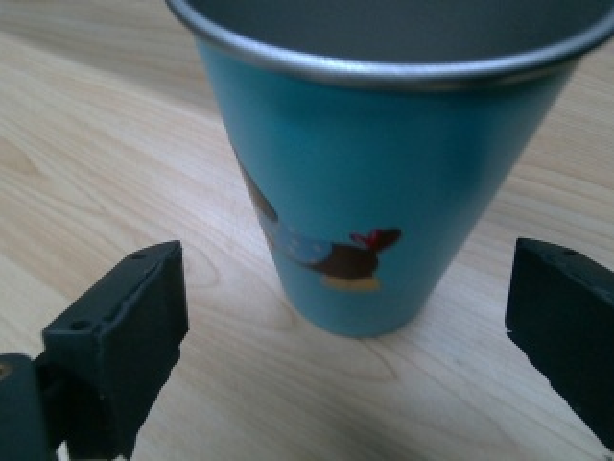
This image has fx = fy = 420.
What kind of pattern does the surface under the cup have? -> Pale wood grain
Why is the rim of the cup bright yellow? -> The rim isn't yellow; it is a silvery metallic colour.
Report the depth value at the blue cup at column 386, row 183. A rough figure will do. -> Approx. 8 centimetres
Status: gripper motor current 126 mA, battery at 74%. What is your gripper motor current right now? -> My gripper motor current is 126 mA.
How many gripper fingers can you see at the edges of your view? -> Two gripper fingers are visible.
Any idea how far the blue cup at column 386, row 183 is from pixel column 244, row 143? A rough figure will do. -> Approx. 3 centimetres
